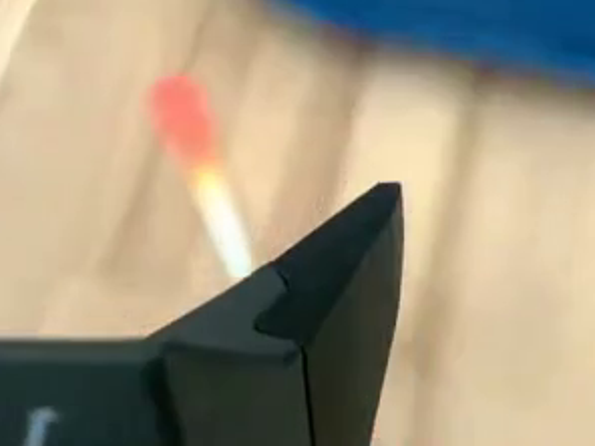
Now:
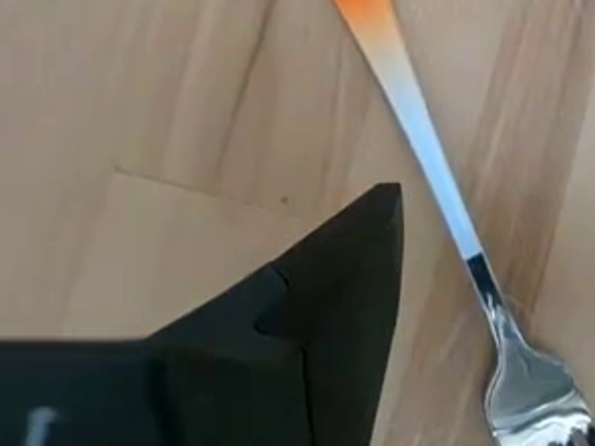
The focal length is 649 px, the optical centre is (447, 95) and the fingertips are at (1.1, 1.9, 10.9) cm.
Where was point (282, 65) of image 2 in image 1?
[156, 205]
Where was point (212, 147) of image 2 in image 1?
[114, 255]
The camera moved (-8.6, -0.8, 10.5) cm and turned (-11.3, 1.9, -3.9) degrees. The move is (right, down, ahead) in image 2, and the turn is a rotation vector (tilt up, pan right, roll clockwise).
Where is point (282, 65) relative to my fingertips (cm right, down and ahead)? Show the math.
Same point in image 1: (156, 205)
Lens distortion: small
Without the rotation = (156, 205) rotated by (11.3, -1.9, 3.9) degrees = (131, 56)
Shift in x = 131 - 282 = -151 px
Pixels from centre = 131 - 447 = -316 px
Depth = (focal length × move right - pixels from centre × move ahead) / shift = (649 × (-8.6) - (-316) × 10.5) / (-151) = (-5581.4 - (-3318)) / (-151) = -2263.4 / (-151) = 15.0 cm
Right of the camera = (x - centre x) × depth / focal length = (282 - 447) × 15.0 / 649 = -3.8 cm
Down from the camera = (y - centre y) × depth / focal length = (65 - 95) × 15.0 / 649 = -0.7 cm
From the fingertips = (right, down, depth) - fingertips = (-3.8, -0.7, 15.0) - (1.1, 1.9, 10.9) = (-4.9, -2.6, 4.1) cm
Between the fingers? no
